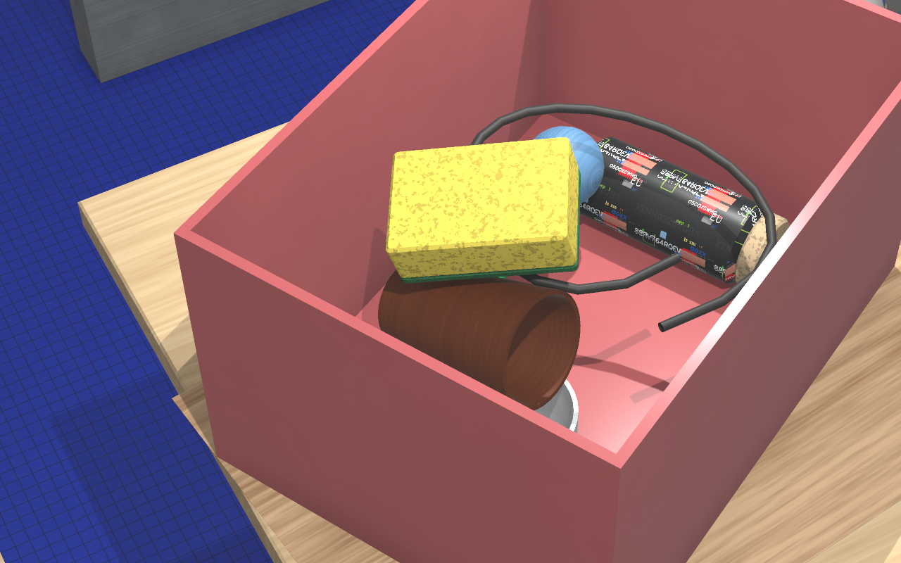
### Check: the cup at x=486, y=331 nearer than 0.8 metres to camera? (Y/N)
N

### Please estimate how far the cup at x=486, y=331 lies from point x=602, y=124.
about 0.4 metres

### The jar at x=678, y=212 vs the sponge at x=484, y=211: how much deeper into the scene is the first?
about 0.2 metres

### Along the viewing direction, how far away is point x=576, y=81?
about 1.4 metres

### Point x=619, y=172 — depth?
about 1.3 metres

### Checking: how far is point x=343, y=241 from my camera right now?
about 1.3 metres

